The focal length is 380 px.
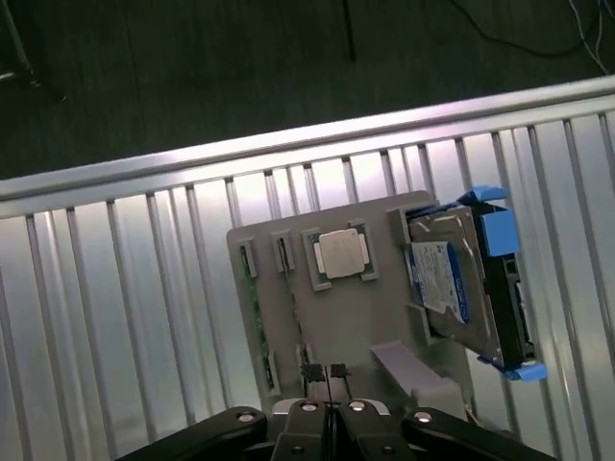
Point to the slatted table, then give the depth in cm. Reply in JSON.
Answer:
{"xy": [115, 287], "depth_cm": 37.0}

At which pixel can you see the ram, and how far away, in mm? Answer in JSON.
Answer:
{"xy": [257, 311], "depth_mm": 357}

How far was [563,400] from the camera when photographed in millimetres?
388

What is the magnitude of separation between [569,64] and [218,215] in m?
1.489

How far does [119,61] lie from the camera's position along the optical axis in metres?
1.223

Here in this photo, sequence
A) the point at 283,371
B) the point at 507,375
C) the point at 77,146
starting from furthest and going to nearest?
the point at 77,146
the point at 283,371
the point at 507,375

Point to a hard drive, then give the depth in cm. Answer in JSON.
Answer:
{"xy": [447, 279], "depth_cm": 28.1}

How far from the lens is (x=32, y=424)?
0.364 metres

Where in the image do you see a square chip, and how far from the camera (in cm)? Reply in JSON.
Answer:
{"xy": [343, 254], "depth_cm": 36.0}

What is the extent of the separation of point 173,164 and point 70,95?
1109 millimetres

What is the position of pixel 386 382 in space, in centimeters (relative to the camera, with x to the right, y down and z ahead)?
(7.9, 14.6, 37.2)

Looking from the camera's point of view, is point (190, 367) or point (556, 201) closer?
point (190, 367)

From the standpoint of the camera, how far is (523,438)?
1.257ft

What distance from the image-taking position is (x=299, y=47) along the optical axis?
125.4 cm

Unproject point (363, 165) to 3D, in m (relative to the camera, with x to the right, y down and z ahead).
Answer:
(0.058, -0.071, 0.386)

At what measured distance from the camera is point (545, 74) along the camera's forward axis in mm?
1302

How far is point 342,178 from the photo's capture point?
38.4 centimetres

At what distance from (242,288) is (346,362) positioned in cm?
12.5

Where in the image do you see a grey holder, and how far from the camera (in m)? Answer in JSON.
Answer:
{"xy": [337, 323], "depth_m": 0.371}

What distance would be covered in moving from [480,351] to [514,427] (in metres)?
0.206

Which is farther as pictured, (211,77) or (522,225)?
(211,77)

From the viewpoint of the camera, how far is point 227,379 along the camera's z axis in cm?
37.1
